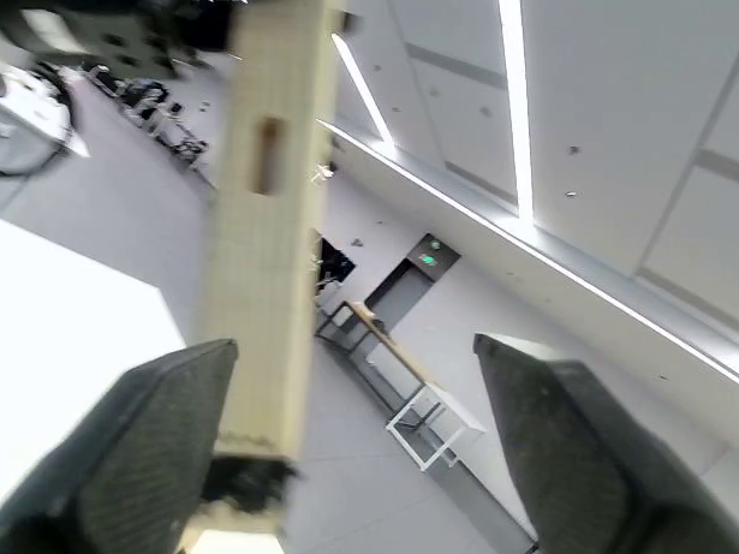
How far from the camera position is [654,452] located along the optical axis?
0.056 metres

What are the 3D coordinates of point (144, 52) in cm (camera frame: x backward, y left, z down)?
(-19.9, 11.7, -11.7)

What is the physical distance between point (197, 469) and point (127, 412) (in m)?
0.026

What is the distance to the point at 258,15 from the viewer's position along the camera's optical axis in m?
0.147

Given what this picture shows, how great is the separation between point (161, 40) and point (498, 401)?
0.225 meters

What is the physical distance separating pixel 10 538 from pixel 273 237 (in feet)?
0.351

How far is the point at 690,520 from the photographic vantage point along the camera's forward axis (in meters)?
0.047

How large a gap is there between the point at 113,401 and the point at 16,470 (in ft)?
1.334

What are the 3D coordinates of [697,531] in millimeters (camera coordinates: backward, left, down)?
(-46, -45, 34)

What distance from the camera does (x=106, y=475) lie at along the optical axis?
0.170ft

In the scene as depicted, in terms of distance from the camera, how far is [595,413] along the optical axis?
6.2 cm

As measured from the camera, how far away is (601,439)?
0.190 feet

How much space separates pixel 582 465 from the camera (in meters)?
0.059

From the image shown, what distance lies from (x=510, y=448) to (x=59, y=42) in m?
0.278

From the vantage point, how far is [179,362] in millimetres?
75

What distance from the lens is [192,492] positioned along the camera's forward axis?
7.4 centimetres

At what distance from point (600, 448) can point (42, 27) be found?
0.910 feet

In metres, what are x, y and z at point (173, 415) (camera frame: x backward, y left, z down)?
(-0.068, 0.037, 0.026)
